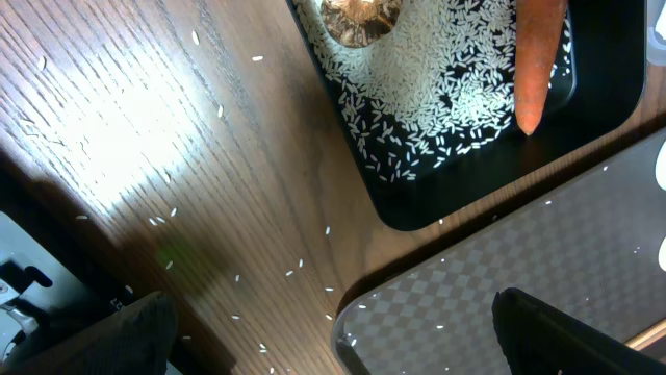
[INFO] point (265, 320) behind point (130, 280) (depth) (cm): 4
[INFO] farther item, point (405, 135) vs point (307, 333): point (307, 333)
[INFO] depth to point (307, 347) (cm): 28
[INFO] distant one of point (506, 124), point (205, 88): point (506, 124)
